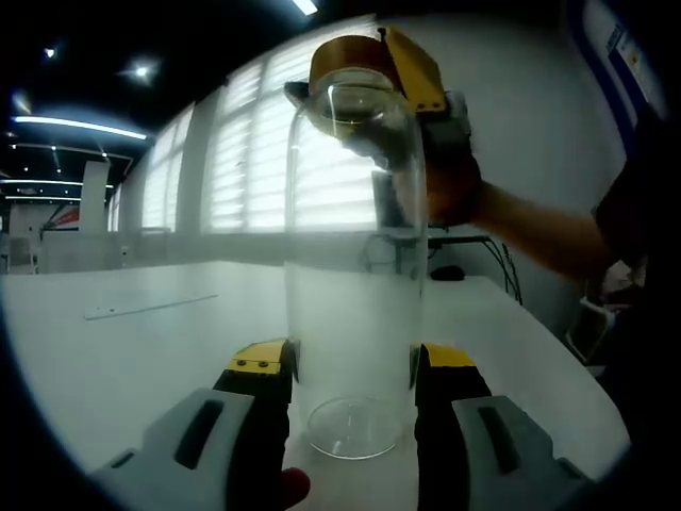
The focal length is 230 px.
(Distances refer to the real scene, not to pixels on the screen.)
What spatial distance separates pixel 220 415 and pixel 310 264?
0.205 feet

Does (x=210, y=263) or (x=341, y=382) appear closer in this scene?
(x=341, y=382)

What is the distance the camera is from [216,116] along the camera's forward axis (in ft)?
5.94

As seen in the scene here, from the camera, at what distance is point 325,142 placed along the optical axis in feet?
0.26

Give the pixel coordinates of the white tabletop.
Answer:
(138, 351)

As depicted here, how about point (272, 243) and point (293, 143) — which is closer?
point (293, 143)

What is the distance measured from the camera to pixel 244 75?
1698mm

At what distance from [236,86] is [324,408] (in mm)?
2753

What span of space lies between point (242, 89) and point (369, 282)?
8.443 feet

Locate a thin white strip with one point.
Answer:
[149, 307]

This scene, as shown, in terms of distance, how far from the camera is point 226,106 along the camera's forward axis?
69.37 inches

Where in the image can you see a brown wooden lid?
(346, 53)

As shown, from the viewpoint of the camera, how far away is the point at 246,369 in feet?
0.24

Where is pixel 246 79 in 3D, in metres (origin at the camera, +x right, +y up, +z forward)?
(-1.076, 1.819, 1.678)

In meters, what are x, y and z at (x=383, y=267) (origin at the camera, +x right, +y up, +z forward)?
(0.013, -0.006, 0.080)

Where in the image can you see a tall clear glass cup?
(355, 277)

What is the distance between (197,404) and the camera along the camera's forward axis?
0.05m

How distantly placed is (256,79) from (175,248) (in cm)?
199.9

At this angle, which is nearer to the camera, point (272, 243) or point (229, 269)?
point (229, 269)

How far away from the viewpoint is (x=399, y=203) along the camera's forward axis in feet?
0.26

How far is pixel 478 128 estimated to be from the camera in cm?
92.1
